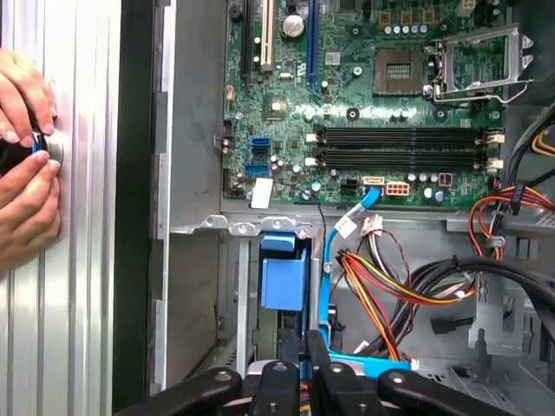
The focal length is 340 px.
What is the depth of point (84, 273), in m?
0.379
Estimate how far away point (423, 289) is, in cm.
27.0
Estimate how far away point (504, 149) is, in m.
0.299
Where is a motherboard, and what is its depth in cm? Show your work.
Position in the image: (336, 113)
Edges: (224, 96), (502, 105)
Span in pixels = sqrt((502 - 224)**2 + (105 - 96)**2) = 278 px
Physical span ~ 24.8 cm
Distance from the camera = focal length * physical span / span in pixels = 340 * 24.8 / 278 = 30.3 cm
